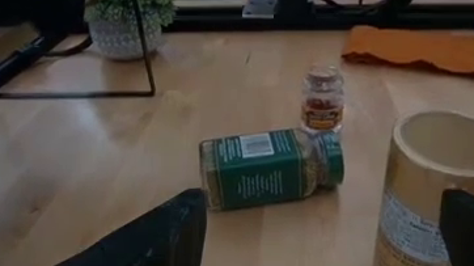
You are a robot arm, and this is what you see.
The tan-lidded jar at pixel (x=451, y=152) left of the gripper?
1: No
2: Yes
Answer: 1
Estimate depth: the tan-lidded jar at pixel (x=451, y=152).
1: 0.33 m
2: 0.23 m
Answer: 2
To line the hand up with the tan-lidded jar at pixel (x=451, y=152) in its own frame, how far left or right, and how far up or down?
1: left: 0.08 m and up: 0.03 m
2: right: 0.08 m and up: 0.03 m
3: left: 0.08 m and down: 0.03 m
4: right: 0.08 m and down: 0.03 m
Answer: 4
